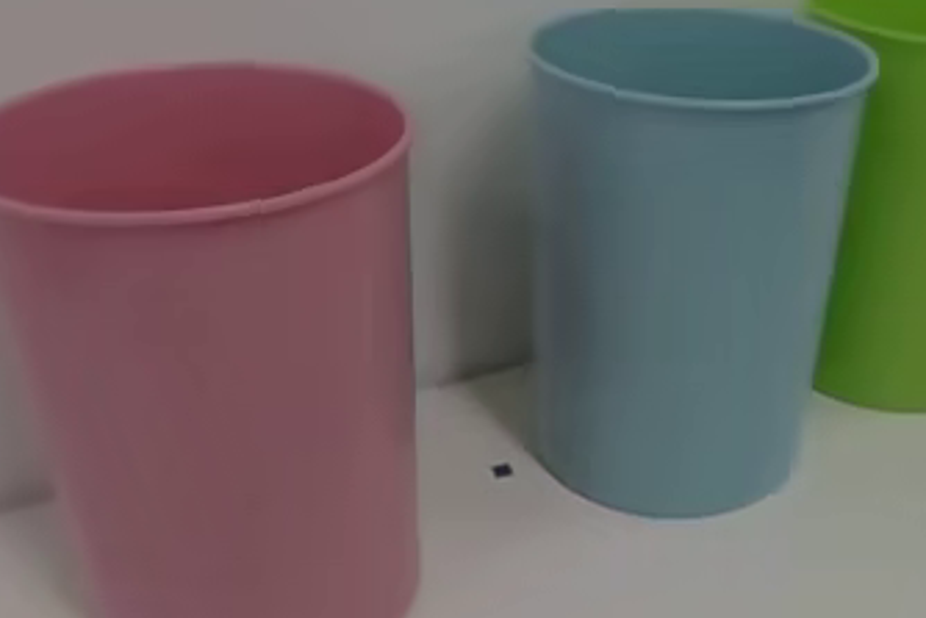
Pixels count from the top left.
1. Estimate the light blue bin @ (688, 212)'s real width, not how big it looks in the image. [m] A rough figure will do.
0.14 metres
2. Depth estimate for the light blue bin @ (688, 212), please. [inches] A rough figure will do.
19 inches
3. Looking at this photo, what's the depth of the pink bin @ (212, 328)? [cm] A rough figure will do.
36 centimetres
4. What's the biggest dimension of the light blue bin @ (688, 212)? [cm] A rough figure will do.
26 centimetres
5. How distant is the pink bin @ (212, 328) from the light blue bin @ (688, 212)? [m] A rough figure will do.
0.21 metres
